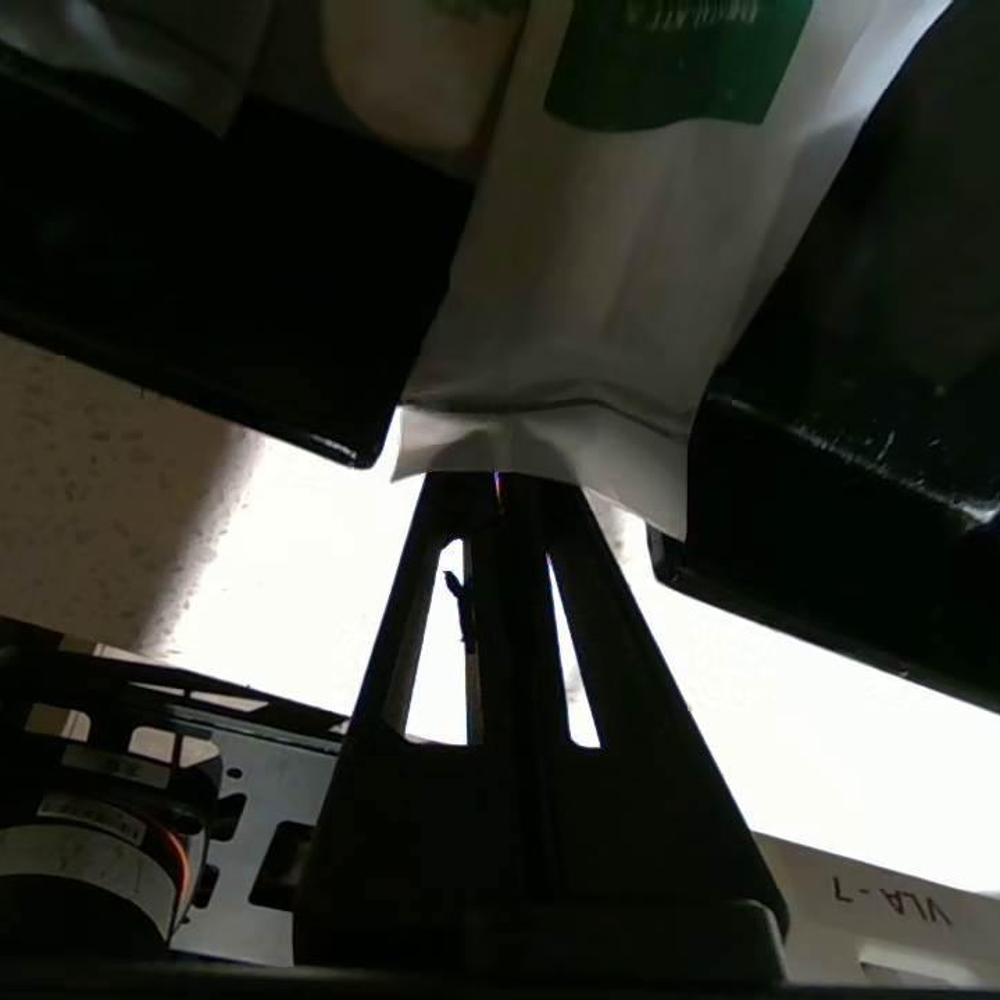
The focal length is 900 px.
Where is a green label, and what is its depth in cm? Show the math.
Location: (664, 60)
Edges: (556, 65), (786, 65)
Apparent size = 786 − 556 = 230 px
Real size ≈ 2.8 cm
Depth = focal length × real size ÷ apparent size = 900 × 2.8 ÷ 230 = 11.0 cm
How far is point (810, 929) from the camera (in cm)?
36.7
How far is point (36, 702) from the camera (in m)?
0.34
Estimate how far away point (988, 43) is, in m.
0.12
